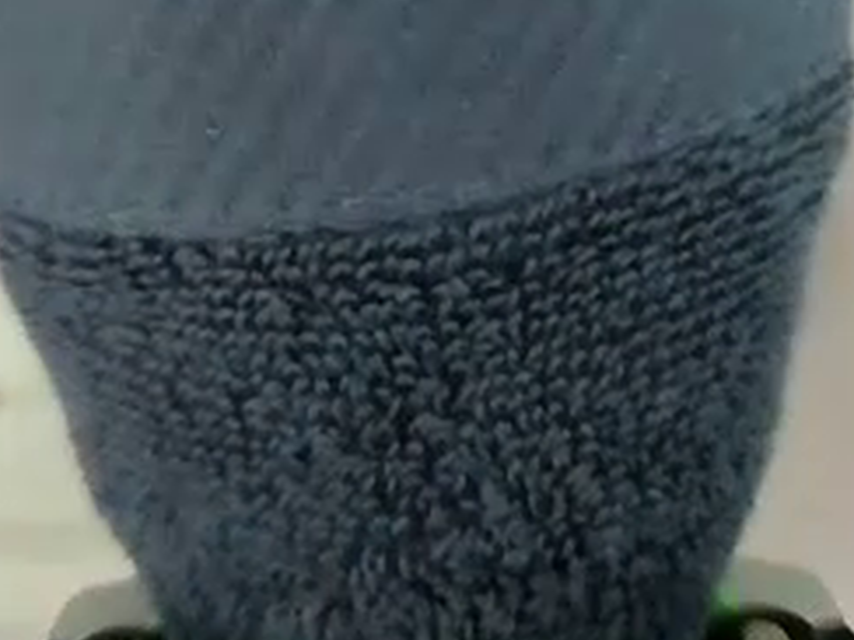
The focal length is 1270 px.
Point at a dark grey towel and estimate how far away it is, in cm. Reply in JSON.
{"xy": [400, 236], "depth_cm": 7.5}
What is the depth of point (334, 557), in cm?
8.7
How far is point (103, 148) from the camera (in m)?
0.075
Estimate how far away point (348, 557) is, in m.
0.087
